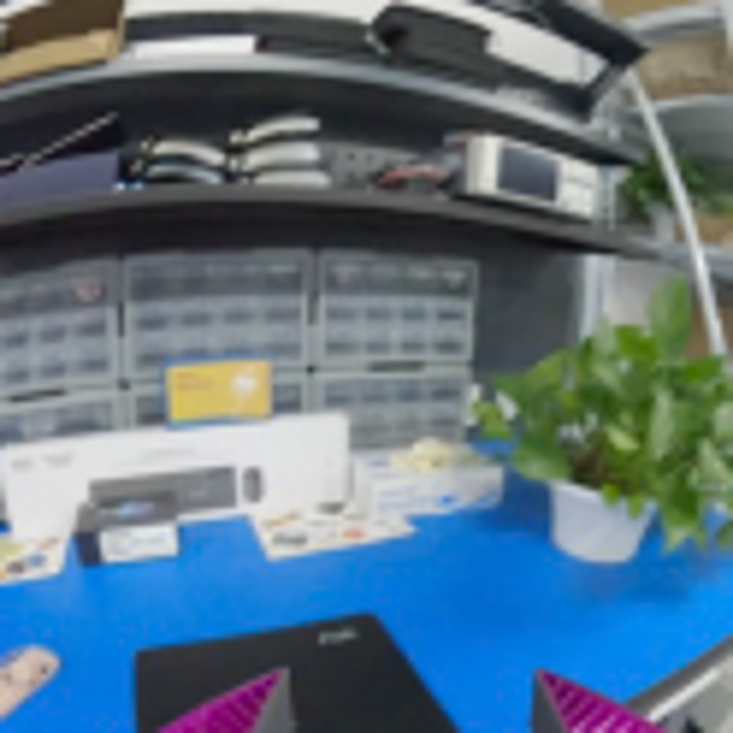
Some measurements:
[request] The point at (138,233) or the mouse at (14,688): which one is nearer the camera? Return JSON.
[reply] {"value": "mouse at (14,688)"}
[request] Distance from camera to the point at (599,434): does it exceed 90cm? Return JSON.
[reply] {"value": false}
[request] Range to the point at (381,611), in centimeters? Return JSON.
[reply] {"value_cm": 51.5}
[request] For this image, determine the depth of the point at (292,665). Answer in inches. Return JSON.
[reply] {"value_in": 16.7}
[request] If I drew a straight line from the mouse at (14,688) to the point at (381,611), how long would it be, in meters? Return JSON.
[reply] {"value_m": 0.404}
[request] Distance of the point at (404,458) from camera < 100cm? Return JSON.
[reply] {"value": true}
